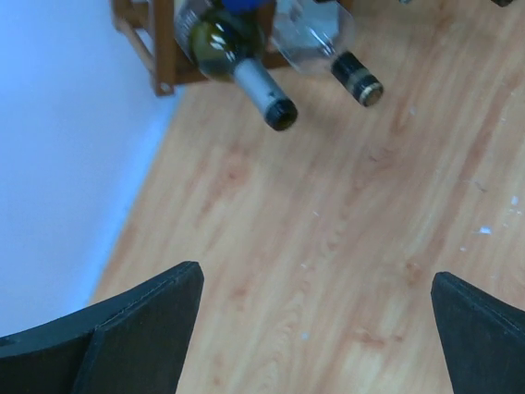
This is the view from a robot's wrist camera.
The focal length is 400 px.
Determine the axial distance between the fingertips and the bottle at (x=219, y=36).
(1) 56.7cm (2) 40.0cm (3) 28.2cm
(3) 28.2cm

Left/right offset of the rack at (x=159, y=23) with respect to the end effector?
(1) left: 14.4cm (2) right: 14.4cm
(1) left: 14.4cm

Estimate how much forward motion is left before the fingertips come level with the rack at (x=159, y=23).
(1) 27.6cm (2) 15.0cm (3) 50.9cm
(1) 27.6cm

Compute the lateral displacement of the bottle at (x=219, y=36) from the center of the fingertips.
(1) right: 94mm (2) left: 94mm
(2) left: 94mm

